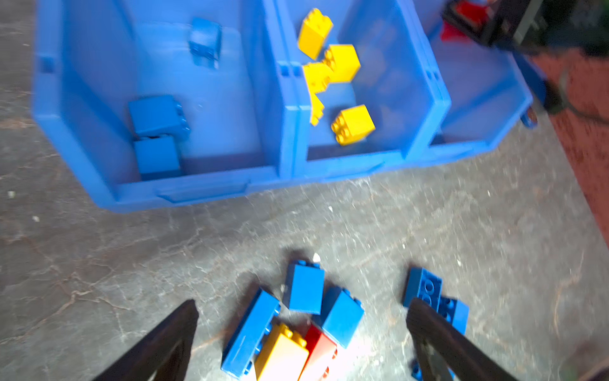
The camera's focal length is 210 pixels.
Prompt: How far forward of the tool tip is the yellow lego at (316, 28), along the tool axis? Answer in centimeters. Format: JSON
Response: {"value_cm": 28.5}

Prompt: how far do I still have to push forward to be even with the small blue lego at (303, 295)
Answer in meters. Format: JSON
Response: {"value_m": 0.082}

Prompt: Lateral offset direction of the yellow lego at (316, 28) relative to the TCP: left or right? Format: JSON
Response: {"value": "right"}

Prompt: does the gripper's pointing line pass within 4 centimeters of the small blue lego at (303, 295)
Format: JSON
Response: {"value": false}

